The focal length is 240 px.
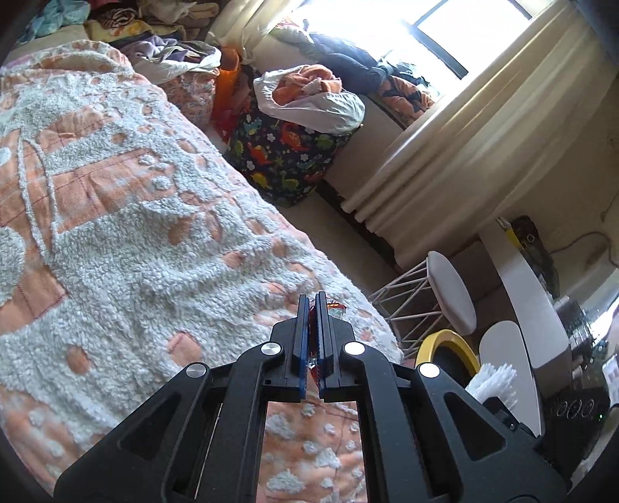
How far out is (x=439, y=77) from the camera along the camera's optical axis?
132.6 cm

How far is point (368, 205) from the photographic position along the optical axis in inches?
47.51

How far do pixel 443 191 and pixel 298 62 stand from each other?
1.099m

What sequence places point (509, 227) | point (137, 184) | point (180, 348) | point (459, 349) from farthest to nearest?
point (509, 227) > point (459, 349) > point (137, 184) > point (180, 348)

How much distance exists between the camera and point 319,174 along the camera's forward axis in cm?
107.8

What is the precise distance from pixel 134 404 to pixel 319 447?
124 mm

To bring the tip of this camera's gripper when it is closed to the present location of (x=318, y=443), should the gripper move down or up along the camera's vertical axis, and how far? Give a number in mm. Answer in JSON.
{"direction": "down", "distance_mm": 105}

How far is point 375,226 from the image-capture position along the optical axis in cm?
127.1

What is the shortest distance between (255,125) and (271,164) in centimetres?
18.6

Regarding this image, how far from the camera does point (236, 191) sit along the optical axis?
0.224m

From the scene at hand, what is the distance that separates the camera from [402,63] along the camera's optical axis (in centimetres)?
109.3

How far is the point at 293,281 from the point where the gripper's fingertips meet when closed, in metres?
0.077

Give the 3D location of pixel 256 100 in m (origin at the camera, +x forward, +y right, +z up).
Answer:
(0.846, -0.220, 0.611)

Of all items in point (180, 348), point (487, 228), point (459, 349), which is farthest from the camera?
point (487, 228)

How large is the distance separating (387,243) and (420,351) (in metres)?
1.167

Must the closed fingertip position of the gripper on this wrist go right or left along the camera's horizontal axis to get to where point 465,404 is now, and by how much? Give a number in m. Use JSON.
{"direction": "right", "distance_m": 0.045}

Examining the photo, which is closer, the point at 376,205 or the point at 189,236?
the point at 189,236

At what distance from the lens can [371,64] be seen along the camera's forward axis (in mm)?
970

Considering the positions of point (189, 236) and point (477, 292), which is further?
point (477, 292)

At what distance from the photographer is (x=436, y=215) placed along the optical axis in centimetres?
113.1

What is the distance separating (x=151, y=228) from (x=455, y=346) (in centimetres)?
44.2

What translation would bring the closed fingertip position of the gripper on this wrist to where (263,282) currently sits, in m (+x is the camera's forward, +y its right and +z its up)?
(0.057, -0.036, 0.006)

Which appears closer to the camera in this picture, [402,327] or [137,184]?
[137,184]

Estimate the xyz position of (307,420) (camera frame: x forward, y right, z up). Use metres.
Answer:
(0.134, -0.001, -0.121)

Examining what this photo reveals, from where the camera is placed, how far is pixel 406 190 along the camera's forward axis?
110.1 cm

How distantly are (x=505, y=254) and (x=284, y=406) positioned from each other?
1.130 metres

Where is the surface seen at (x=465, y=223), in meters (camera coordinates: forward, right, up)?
(1.045, 0.817, 0.122)
